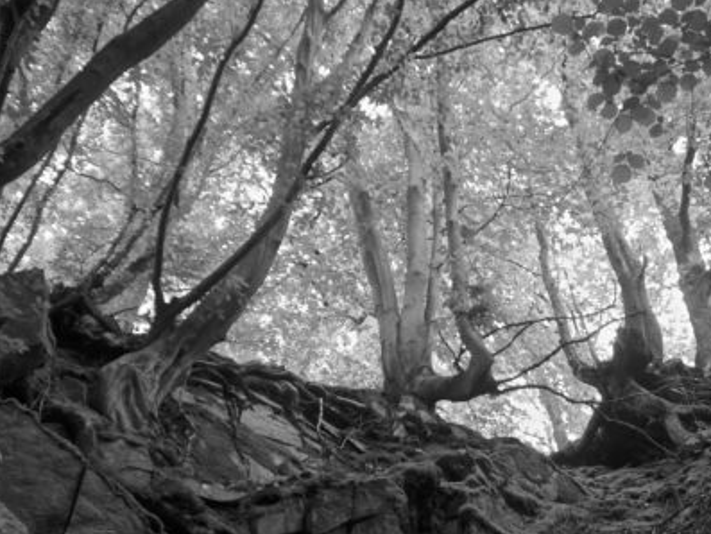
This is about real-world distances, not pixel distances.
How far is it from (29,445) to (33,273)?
2781 mm

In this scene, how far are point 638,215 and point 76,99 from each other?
18165mm

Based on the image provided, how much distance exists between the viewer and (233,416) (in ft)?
33.9

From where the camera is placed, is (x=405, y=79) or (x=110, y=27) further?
(x=110, y=27)

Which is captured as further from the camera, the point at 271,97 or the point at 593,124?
the point at 593,124

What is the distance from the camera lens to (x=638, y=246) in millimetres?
23528

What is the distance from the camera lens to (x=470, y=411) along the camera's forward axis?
22.0 metres

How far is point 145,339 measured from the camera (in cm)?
965

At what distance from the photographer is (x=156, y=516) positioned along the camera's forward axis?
6.88 metres

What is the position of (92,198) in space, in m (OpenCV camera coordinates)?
(-5.99, -1.54, 19.18)

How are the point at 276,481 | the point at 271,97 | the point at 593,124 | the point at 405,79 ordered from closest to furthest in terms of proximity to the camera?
the point at 276,481
the point at 405,79
the point at 271,97
the point at 593,124

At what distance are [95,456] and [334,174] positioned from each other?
6.12 meters

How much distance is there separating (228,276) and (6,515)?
14.9 feet

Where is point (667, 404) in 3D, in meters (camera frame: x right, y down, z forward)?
(4.90, 2.15, 12.30)

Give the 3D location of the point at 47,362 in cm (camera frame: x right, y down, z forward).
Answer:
(-308, 98, 830)

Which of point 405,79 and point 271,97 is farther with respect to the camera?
point 271,97

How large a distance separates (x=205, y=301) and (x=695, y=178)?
30.5ft

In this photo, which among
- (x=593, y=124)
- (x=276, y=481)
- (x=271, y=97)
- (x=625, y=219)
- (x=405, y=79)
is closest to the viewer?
(x=276, y=481)

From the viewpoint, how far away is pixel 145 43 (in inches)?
318

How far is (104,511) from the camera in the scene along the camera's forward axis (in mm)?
6474

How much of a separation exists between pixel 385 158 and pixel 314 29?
6454 millimetres

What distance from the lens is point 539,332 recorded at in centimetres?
2398

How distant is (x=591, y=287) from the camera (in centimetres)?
2659
